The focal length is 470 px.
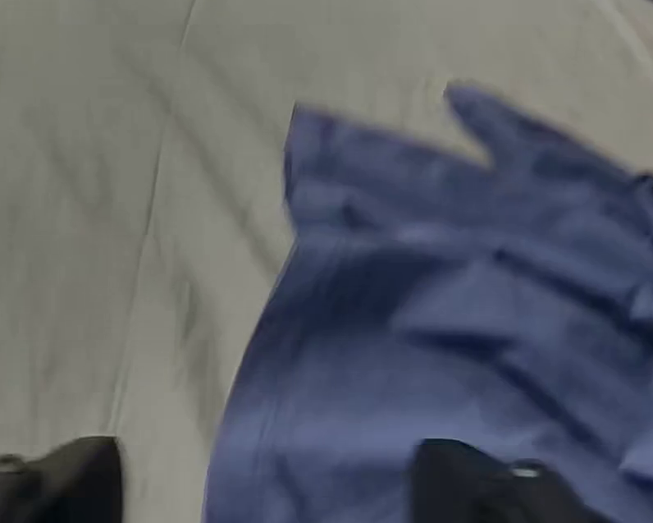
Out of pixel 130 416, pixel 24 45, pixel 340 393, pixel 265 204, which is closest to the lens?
pixel 130 416

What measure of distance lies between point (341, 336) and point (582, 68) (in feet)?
1.51

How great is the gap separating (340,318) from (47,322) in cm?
13.6

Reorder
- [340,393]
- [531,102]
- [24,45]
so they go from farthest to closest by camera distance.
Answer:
[531,102] > [24,45] > [340,393]

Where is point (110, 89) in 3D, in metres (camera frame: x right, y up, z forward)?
(-0.145, 0.117, 0.278)

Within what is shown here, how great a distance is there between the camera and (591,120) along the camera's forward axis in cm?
39.5

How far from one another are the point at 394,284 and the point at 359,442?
0.08 m

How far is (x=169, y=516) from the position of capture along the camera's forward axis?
0.508ft

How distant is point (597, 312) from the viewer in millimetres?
252

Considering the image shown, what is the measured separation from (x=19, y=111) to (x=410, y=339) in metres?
0.28

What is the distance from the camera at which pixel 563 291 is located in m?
0.26

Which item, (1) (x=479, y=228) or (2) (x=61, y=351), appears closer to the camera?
(2) (x=61, y=351)

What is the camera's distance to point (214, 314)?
0.21m

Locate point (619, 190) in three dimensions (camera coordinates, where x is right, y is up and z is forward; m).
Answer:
(0.231, 0.052, 0.321)

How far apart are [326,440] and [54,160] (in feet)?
0.69

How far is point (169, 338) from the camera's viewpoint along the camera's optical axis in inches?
7.67

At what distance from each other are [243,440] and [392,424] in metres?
0.07

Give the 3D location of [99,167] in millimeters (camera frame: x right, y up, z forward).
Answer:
(-127, 53, 238)

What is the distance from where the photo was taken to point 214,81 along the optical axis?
11.90 inches

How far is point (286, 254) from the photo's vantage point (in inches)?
9.20

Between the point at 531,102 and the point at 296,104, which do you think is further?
the point at 531,102

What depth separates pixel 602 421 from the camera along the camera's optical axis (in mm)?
210

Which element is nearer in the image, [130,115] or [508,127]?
[130,115]
